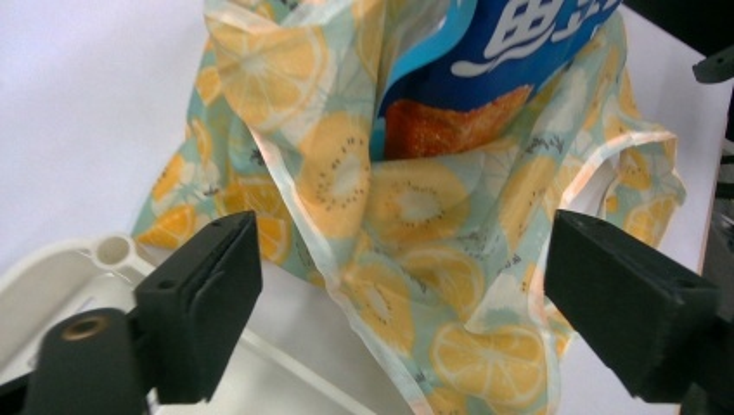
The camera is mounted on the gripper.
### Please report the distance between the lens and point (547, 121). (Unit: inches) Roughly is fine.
7 in

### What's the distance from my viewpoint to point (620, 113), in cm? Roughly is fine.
24 cm

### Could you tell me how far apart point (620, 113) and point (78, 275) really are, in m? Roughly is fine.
0.32 m

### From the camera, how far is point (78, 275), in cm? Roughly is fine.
17 cm

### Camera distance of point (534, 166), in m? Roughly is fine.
0.17 m

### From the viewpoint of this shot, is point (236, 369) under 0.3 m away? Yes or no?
yes

